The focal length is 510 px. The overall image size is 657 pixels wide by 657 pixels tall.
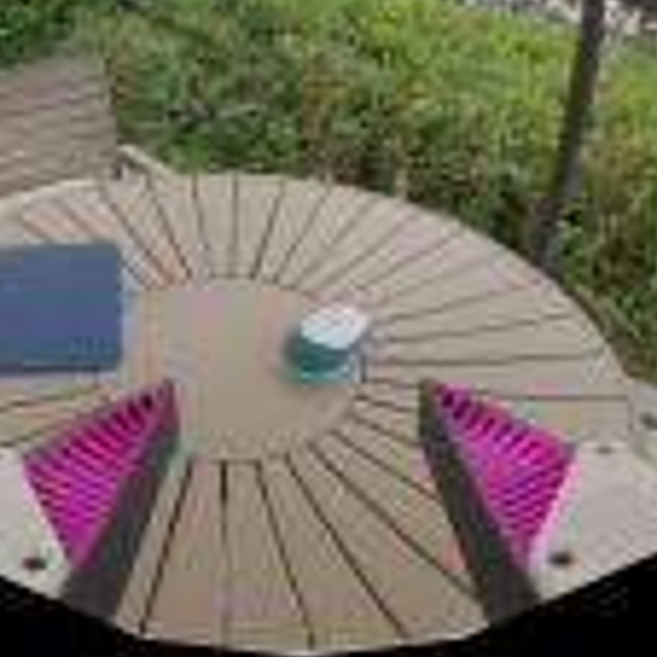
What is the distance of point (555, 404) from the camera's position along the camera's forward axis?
1.433 feet

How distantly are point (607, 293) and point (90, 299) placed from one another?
160.2 cm

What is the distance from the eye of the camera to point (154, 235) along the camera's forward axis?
0.586 m

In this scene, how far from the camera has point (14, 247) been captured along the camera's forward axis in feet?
1.681

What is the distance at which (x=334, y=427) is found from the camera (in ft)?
1.327

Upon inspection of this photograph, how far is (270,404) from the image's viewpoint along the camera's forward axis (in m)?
0.415

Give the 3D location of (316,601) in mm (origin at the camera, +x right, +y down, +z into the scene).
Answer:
(-5, 178, 289)

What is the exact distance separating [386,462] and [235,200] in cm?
43.9

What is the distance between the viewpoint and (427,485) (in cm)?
36.6

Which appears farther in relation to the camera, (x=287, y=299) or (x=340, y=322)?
(x=287, y=299)

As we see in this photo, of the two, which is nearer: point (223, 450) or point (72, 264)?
point (223, 450)

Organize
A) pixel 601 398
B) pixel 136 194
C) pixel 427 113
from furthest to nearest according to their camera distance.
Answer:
pixel 427 113, pixel 136 194, pixel 601 398

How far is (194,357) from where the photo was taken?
1.456 feet

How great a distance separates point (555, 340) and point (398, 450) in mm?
233

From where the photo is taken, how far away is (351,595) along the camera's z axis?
0.294 meters

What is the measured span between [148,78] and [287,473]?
244.6cm

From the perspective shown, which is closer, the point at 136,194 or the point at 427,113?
the point at 136,194

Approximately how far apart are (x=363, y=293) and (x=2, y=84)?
92.5 cm

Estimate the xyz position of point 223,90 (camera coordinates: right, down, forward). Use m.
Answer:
(-0.505, -1.127, 2.212)

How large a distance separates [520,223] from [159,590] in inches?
65.72

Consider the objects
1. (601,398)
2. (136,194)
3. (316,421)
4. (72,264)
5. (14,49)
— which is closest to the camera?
(316,421)

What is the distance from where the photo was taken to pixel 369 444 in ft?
1.290

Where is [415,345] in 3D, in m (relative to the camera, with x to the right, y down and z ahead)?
(0.084, 0.019, 0.491)
